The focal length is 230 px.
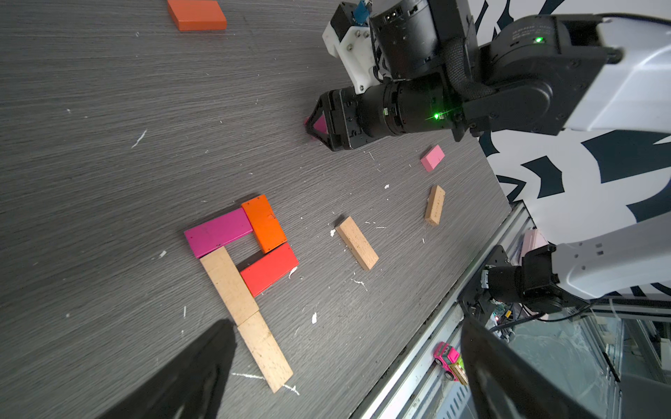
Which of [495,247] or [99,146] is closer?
[99,146]

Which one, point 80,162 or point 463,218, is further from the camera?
point 463,218

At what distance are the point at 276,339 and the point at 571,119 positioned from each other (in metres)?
0.332

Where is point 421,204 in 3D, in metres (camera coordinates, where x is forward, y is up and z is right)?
(0.448, -0.005, 0.152)

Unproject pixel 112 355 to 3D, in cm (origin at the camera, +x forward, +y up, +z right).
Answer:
(19.8, -12.3, -19.4)

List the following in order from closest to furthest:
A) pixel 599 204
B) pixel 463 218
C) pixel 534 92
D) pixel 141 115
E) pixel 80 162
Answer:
pixel 534 92
pixel 80 162
pixel 141 115
pixel 463 218
pixel 599 204

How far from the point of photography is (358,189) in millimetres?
380

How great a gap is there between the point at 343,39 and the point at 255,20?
0.662 feet

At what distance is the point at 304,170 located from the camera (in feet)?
1.111

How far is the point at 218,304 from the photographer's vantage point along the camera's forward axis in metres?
0.245

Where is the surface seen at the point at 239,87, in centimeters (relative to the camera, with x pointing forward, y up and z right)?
(32.1, 14.6, -14.1)

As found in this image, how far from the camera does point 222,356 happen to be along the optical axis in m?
0.089

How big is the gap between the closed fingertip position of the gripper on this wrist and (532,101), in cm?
19.5

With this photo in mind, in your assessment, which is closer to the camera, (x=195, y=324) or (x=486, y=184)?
(x=195, y=324)

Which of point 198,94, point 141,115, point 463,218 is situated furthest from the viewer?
point 463,218

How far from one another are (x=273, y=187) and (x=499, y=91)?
0.253m

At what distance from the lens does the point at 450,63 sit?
18.4 centimetres

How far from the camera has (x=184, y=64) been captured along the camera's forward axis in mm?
292

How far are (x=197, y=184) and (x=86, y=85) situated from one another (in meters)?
0.135

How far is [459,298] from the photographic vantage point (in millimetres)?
431

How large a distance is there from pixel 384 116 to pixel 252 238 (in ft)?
0.655

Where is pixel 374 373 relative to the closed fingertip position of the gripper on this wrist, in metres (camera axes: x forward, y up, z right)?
(0.217, -0.165, 0.043)

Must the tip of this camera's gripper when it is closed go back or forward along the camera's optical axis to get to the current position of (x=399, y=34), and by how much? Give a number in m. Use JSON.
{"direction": "forward", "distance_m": 0.087}

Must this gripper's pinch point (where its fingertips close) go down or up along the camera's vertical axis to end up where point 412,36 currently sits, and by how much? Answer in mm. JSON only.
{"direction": "up", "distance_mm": 170}

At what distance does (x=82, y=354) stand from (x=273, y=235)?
17.5cm

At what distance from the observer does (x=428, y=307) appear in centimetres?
39.0

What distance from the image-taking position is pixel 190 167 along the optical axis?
26.5 centimetres
